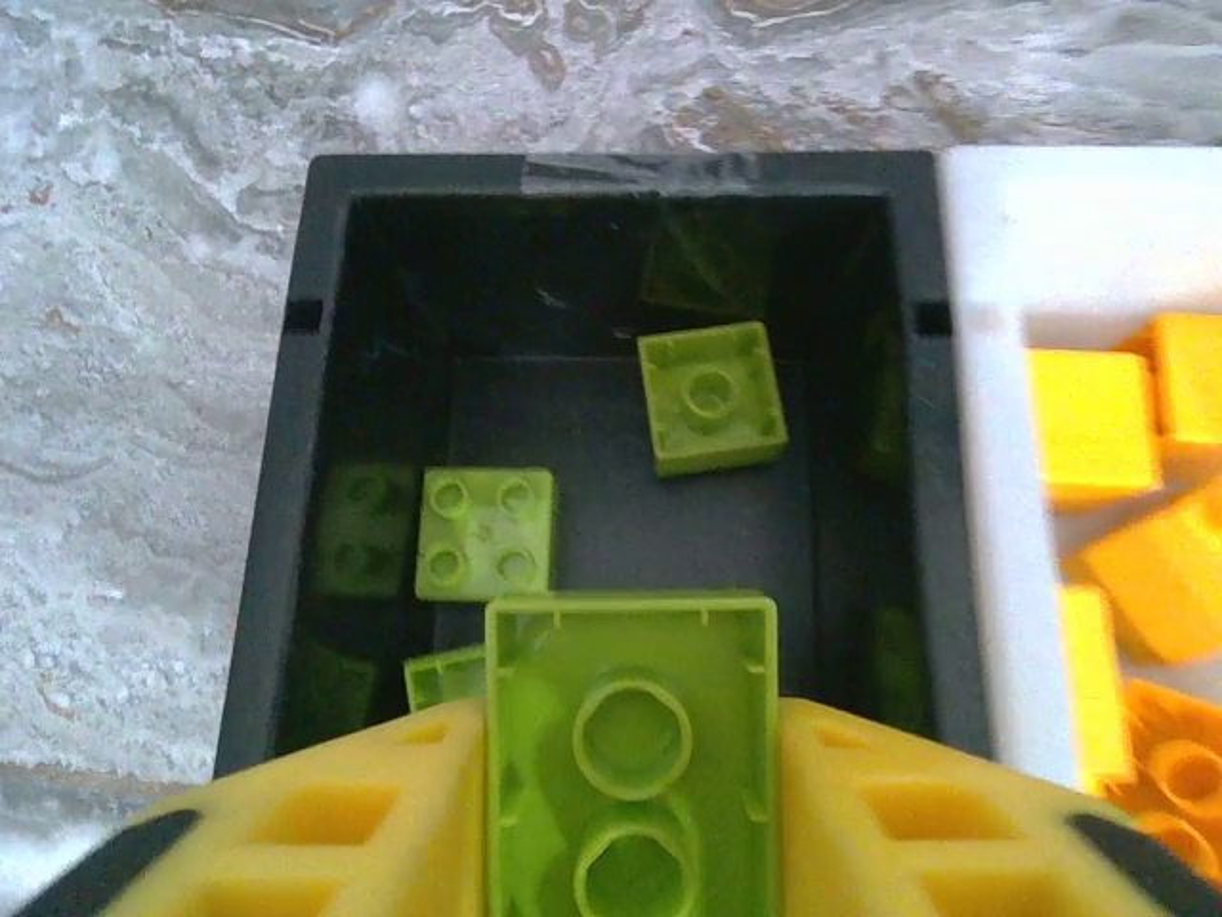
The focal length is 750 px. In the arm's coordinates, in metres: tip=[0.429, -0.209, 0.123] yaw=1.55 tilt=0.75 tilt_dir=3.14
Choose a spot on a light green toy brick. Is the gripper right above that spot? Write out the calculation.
Light green toy brick: pixel (629, 707)
Where the gripper would land: (630, 741)
Gap right in the picture ≈ 0.000 m
Gap up in the picture ≈ 0.004 m
Picture right, in the arm's axes = (cos(yaw), sin(yaw)) = (cos(1.55), sin(1.55)) = (0.021, 1.000)
Picture up, in the arm's axes = (-sin(yaw), cos(yaw)) = (-1.000, 0.021)
Move = gap right * picture right + gap up * picture up = 0.000 * (0.021, 1.000) + 0.004 * (-1.000, 0.021) = (-0.004, 0.000) m
Target = tip + move = (0.429, -0.209) + (-0.004, 0.000) = (0.425, -0.209) m
Distance to move = sqrt((-0.004)^2 + 0.000^2) = 0.004 m
Lined up (within 0.02 m)? 0.004 < 0.02, so yes
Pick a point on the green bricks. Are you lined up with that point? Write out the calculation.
Green bricks: pixel (707, 394)
Where the gripper would land: (630, 741)
Gap right in the picture ≈ 0.018 m
Gap up in the picture ≈ 0.076 m
Picture right, in the arm's axes = (cos(yaw), sin(yaw)) = (cos(1.55), sin(1.55)) = (0.021, 1.000)
Picture up, in the arm's axes = (-sin(yaw), cos(yaw)) = (-1.000, 0.021)
Move = gap right * picture right + gap up * picture up = 0.018 * (0.021, 1.000) + 0.076 * (-1.000, 0.021) = (-0.076, 0.020) m
Target = tip + move = (0.429, -0.209) + (-0.076, 0.020) = (0.353, -0.189) m
Distance to move = sqrt((-0.076)^2 + 0.020^2) = 0.079 m
Lined up (within 0.02 m)? 0.079 >= 0.02, so no
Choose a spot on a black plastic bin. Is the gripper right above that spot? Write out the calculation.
Black plastic bin: pixel (325, 476)
Where the gripper would land: (630, 741)
Gap right in the picture ≈ -0.055 m
Gap up in the picture ≈ 0.043 m
Picture right, in the arm's axes = (cos(yaw), sin(yaw)) = (cos(1.55), sin(1.55)) = (0.021, 1.000)
Picture up, in the arm's axes = (-sin(yaw), cos(yaw)) = (-1.000, 0.021)
Move = gap right * picture right + gap up * picture up = -0.055 * (0.021, 1.000) + 0.043 * (-1.000, 0.021) = (-0.044, -0.054) m
Target = tip + move = (0.429, -0.209) + (-0.044, -0.054) = (0.385, -0.263) m
Distance to move = sqrt((-0.044)^2 + (-0.054)^2) = 0.070 m
Lined up (within 0.02 m)? 0.070 >= 0.02, so no
